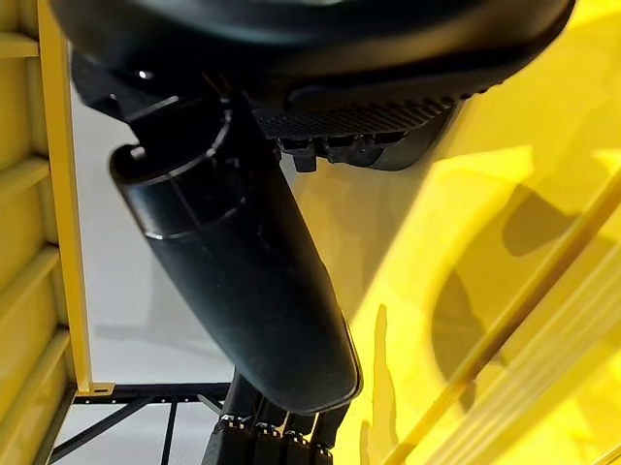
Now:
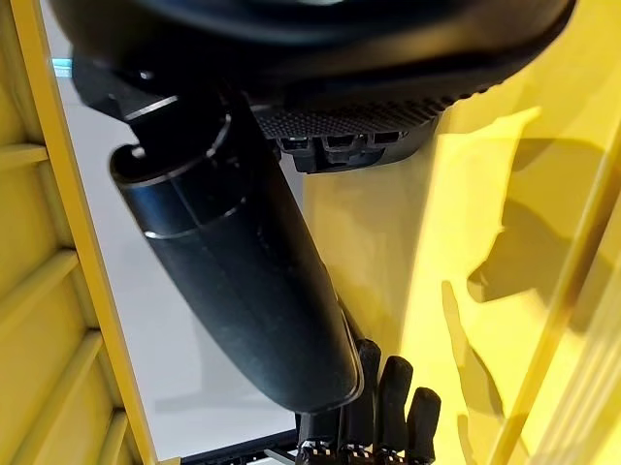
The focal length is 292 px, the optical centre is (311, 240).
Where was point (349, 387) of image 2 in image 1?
on the gripper
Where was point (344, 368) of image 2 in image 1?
on the gripper
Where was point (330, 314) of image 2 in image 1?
on the gripper
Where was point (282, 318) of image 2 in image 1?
on the gripper
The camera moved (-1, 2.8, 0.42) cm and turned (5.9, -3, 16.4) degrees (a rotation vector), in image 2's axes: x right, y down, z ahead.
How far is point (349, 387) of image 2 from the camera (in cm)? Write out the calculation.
Same point in image 1: it moves with the camera, so can't triangulate
Depth ≈ 9.5 cm
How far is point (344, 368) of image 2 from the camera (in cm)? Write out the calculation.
Same point in image 1: it moves with the camera, so can't triangulate
Depth ≈ 9.0 cm
